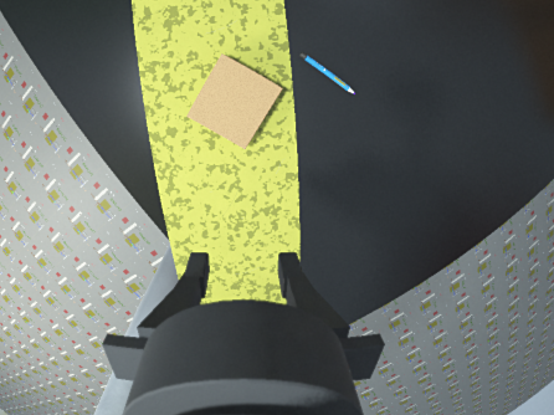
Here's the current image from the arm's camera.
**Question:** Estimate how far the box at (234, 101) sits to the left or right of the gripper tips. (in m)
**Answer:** 0.011 meters left

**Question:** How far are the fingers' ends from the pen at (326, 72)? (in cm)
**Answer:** ~30.6 centimeters

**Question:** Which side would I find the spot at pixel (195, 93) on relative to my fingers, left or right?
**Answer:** Left

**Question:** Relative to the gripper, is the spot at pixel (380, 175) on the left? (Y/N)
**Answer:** N

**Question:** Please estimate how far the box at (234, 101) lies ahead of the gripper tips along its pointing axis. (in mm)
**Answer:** ~245 millimeters

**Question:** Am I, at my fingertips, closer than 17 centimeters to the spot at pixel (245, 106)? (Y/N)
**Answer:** N

